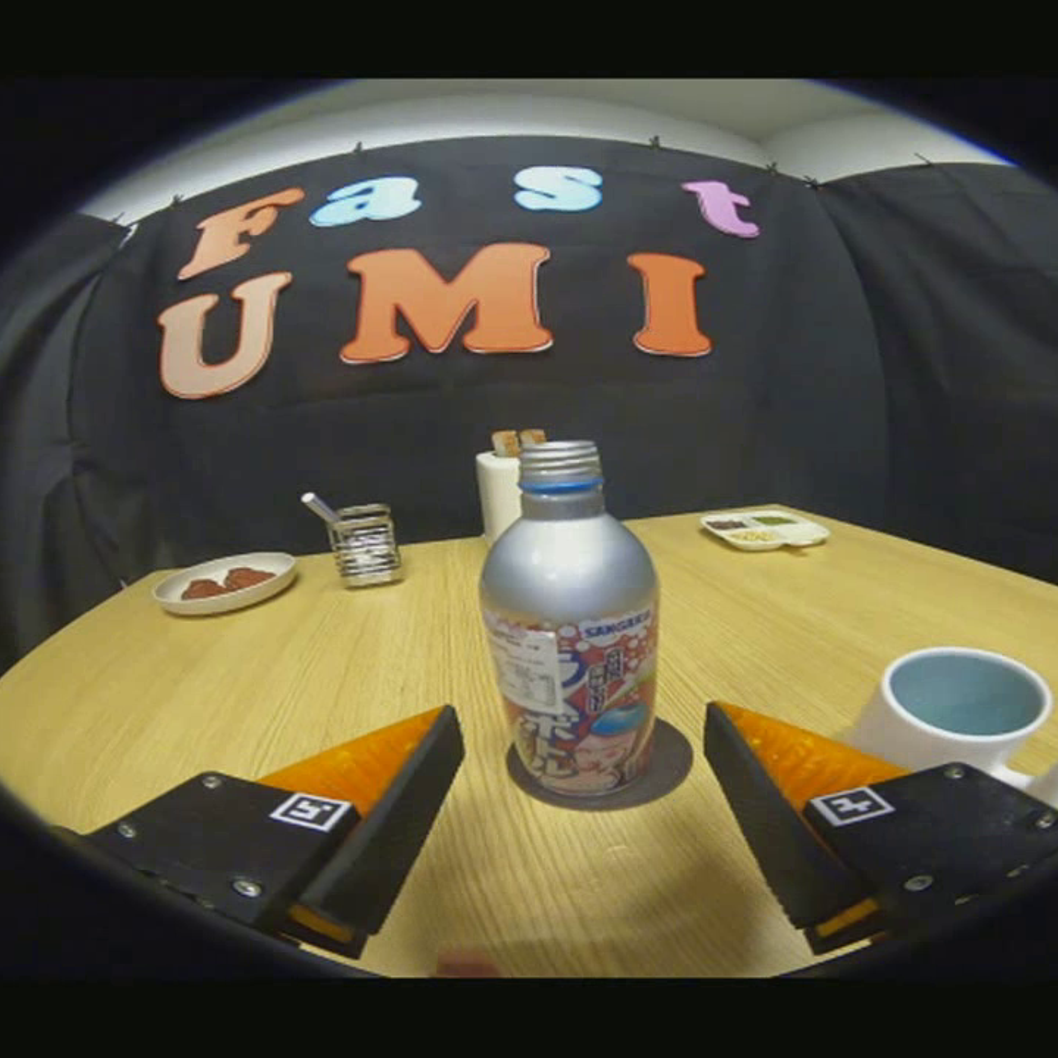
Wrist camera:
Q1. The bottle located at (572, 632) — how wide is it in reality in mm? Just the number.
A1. 62

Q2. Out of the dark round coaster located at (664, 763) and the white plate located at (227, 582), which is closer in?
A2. dark round coaster

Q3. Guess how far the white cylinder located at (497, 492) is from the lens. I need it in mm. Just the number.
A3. 497

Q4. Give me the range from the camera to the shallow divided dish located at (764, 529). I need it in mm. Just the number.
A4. 567

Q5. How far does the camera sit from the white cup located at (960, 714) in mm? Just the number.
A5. 132

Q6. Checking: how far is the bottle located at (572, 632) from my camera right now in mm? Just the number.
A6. 156

